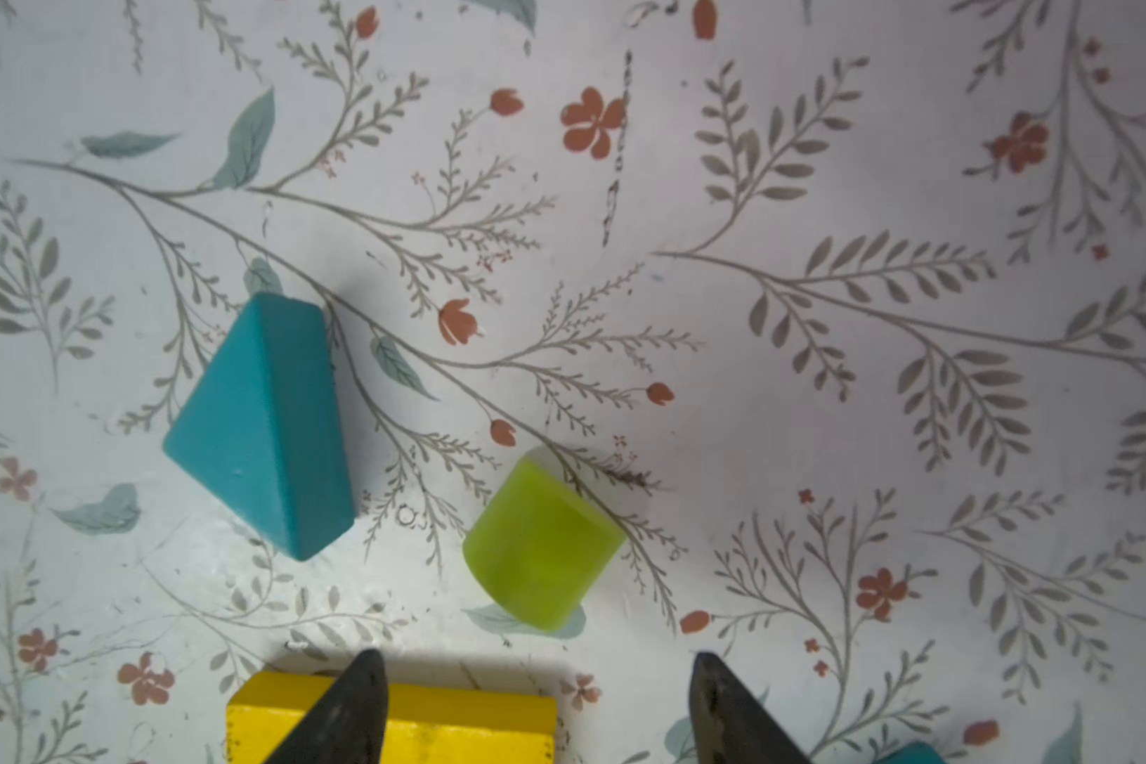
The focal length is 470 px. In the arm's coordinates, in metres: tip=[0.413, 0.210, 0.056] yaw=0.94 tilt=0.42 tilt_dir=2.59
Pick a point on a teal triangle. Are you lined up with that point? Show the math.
Teal triangle: at (256, 434)
Where the gripper would land: (544, 622)
Offset right in the image ≈ -0.065 m
Offset up in the image ≈ 0.045 m
Image right, in the arm's axes = (cos(yaw), sin(yaw)) = (cos(0.94), sin(0.94)) = (0.590, 0.808)
Image up, in the arm's axes = (-sin(yaw), cos(yaw)) = (-0.808, 0.590)
Move = offset right × image right + offset up × image up = -0.065 × (0.590, 0.808) + 0.045 × (-0.808, 0.590) = (-0.075, -0.026) m
Goal = tip + move = (0.413, 0.210) + (-0.075, -0.026) = (0.338, 0.184) m
Distance to move = √((-0.075)² + (-0.026)²) = 0.079 m
Lined up (within 0.02 m)? 0.079 ≥ 0.02, so no
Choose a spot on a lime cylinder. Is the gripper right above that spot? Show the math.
Lime cylinder: at (541, 542)
Where the gripper would land: (544, 622)
Offset right in the image ≈ -0.001 m
Offset up in the image ≈ 0.020 m
Image right, in the arm's axes = (cos(yaw), sin(yaw)) = (cos(0.94), sin(0.94)) = (0.590, 0.808)
Image up, in the arm's axes = (-sin(yaw), cos(yaw)) = (-0.808, 0.590)
Move = offset right × image right + offset up × image up = -0.001 × (0.590, 0.808) + 0.020 × (-0.808, 0.590) = (-0.017, 0.011) m
Goal = tip + move = (0.413, 0.210) + (-0.017, 0.011) = (0.396, 0.221) m
Distance to move = √((-0.017)² + 0.011²) = 0.02025 m
Lined up (within 0.02 m)? 0.02025 ≥ 0.02, so no
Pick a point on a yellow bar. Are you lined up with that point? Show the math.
Yellow bar: at (466, 757)
Where the gripper would land: (544, 622)
Offset right in the image ≈ -0.020 m
Offset up in the image ≈ -0.036 m
Image right, in the arm's axes = (cos(yaw), sin(yaw)) = (cos(0.94), sin(0.94)) = (0.590, 0.808)
Image up, in the arm's axes = (-sin(yaw), cos(yaw)) = (-0.808, 0.590)
Move = offset right × image right + offset up × image up = -0.020 × (0.590, 0.808) + (-0.036) × (-0.808, 0.590) = (0.017, -0.037) m
Goal = tip + move = (0.413, 0.210) + (0.017, -0.037) = (0.430, 0.173) m
Distance to move = √(0.017² + (-0.037)²) = 0.041 m
Lined up (within 0.02 m)? 0.041 ≥ 0.02, so no
